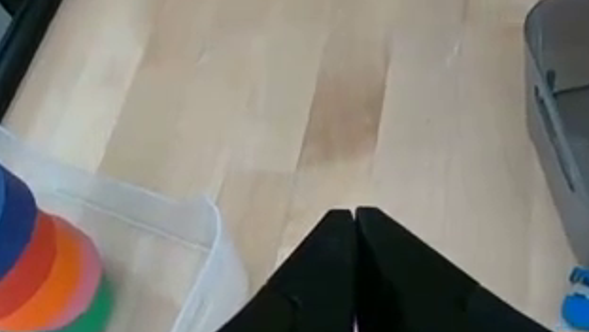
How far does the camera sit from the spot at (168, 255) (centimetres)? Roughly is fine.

Roughly 38 centimetres.

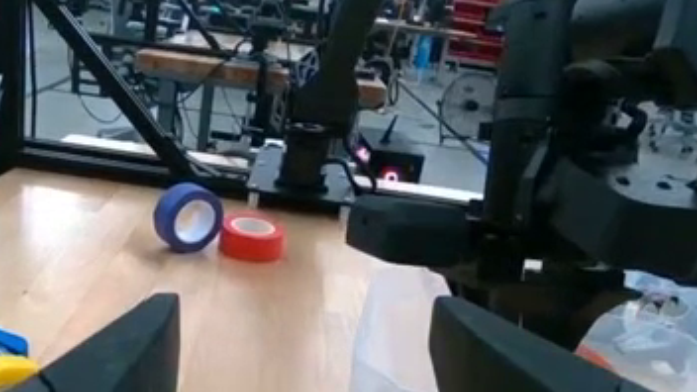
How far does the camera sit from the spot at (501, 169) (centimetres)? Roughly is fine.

Roughly 34 centimetres.

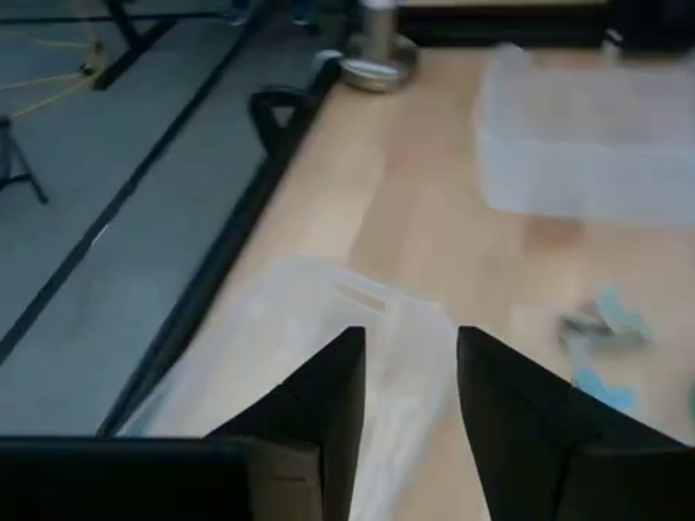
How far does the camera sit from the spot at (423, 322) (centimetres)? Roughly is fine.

Roughly 35 centimetres.

